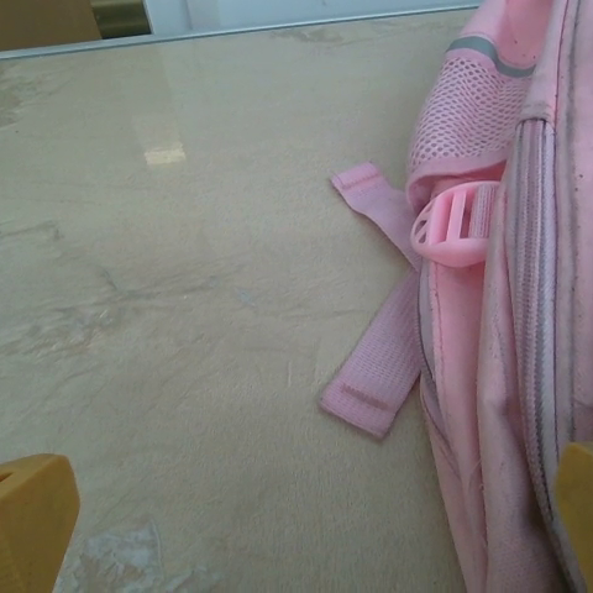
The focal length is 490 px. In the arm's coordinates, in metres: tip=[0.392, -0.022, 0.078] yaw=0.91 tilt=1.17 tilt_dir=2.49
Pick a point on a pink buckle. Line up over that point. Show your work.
Pink buckle: pixel (454, 221)
Going straight down, the gripper lands at: (325, 557)
Gap right in the picture ≈ 0.049 m
Gap up in the picture ≈ 0.099 m
Picture right, in the arm's axes = (cos(yaw), sin(yaw)) = (cos(0.91), sin(0.91)) = (0.614, 0.790)
Picture up, in the arm's axes = (-sin(yaw), cos(yaw)) = (-0.790, 0.614)
Move = gap right × picture right + gap up × picture up = 0.049 × (0.614, 0.790) + 0.099 × (-0.790, 0.614) = (-0.048, 0.099) m
Target = tip + move = (0.392, -0.022) + (-0.048, 0.099) = (0.344, 0.077) m
Distance to move = √((-0.048)² + 0.099²) = 0.110 m
Lined up to begin with (within 0.02 m)? 0.110 ≥ 0.02, so no
